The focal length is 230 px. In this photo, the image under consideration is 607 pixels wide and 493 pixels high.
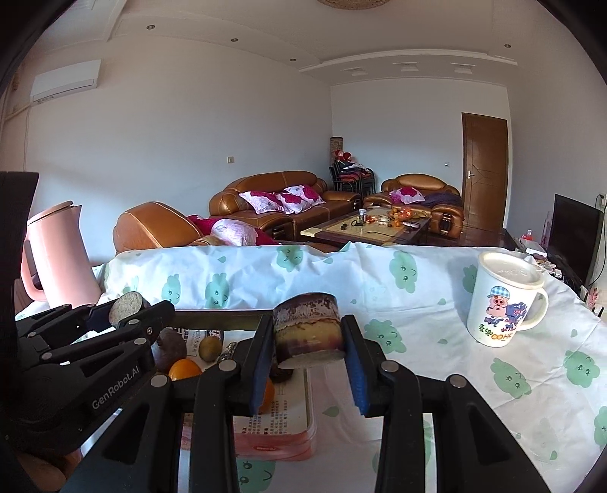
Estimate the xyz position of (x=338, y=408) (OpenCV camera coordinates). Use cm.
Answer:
(2.9, 13.1, 17.7)

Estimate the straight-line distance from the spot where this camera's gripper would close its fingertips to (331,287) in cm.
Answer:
20.1

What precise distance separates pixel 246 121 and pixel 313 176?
1483 millimetres

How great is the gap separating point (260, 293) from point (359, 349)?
0.870ft

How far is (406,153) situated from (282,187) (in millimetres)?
2466

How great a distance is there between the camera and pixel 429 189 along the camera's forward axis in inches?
131.30

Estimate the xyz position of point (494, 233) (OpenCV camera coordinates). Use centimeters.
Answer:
(340.8, -51.2, 318.7)

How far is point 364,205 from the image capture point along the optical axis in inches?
135.95

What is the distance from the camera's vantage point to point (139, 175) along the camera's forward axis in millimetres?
1826

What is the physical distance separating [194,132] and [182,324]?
9.017 ft

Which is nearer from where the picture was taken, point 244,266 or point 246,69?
point 244,266

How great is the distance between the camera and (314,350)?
0.096m

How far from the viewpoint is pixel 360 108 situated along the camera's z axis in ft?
12.536

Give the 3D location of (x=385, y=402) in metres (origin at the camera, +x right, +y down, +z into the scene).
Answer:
(0.027, 0.047, 0.064)

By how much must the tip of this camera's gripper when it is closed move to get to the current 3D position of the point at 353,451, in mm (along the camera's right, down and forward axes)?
(36, 112, 5)

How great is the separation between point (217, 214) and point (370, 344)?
267.7 centimetres

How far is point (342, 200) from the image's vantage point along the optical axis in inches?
134.68

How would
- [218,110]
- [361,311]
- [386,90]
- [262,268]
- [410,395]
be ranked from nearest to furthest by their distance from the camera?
[410,395] < [361,311] < [262,268] < [218,110] < [386,90]

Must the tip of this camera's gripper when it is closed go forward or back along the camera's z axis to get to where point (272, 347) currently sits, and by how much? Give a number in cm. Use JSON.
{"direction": "back", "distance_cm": 2.2}

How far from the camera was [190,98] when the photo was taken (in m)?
1.985

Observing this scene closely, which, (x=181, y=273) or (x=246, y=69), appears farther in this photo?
(x=246, y=69)

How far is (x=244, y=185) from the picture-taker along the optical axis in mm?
2696

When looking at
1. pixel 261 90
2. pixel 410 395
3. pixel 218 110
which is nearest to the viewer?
pixel 410 395

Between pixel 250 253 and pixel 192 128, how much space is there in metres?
2.660

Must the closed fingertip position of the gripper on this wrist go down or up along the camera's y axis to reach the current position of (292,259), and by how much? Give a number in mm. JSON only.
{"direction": "up", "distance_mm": 40}

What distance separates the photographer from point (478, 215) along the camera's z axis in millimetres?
3333

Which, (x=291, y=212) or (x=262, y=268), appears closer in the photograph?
(x=262, y=268)
